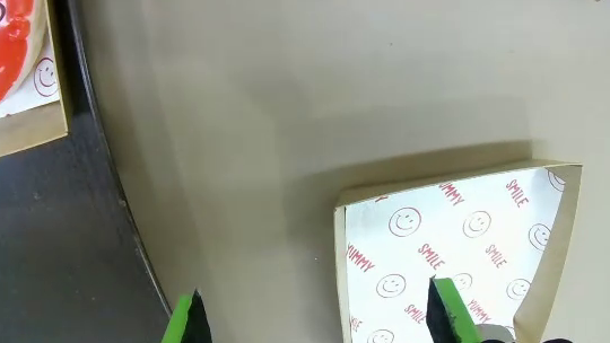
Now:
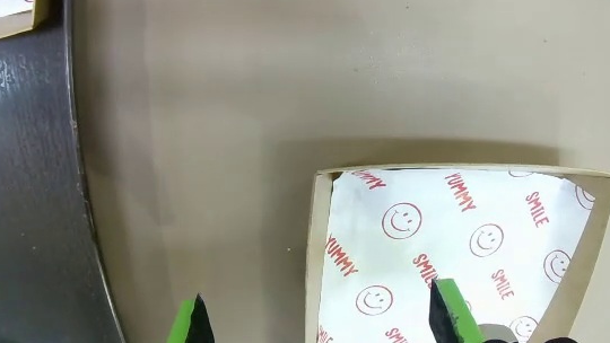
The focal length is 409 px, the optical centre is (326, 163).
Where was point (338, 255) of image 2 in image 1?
[357, 257]
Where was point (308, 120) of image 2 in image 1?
[317, 156]
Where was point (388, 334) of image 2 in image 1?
[406, 310]
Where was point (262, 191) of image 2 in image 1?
[287, 218]
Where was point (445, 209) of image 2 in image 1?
[439, 206]
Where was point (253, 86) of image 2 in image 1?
[267, 137]
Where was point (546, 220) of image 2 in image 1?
[525, 200]
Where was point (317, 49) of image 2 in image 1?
[316, 97]
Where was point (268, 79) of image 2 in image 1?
[278, 129]
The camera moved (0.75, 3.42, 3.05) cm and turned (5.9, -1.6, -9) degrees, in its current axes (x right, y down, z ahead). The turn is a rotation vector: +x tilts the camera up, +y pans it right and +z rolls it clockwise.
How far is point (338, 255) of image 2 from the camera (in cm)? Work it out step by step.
In image 1: (357, 257)
Lens distortion: small
Corrected for the turn = (357, 257) rotated by (-5.9, 1.6, 9) degrees = (351, 307)
Parallax in y = 307 - 255 = 52 px
Pixels from centre = 307 - 163 = 144 px
Depth = (focal length × move down - pixels from centre × move ahead) / parallax = (409 × 3.42 - 144 × 3.05) / 52 = (1398.78 - 439.2) / 52 = 959.58 / 52 = 18.5 cm
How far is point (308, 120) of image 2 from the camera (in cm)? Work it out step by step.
In image 1: (317, 156)
Lens distortion: small
Corrected for the turn = (317, 156) rotated by (-5.9, 1.6, 9) degrees = (326, 198)
Parallax in y = 198 - 120 = 78 px
Pixels from centre = 198 - 163 = 35 px
Depth = (focal length × move down - pixels from centre × move ahead) / parallax = (409 × 3.42 - 35 × 3.05) / 78 = (1398.78 - 106.75) / 78 = 1292.03 / 78 = 16.6 cm
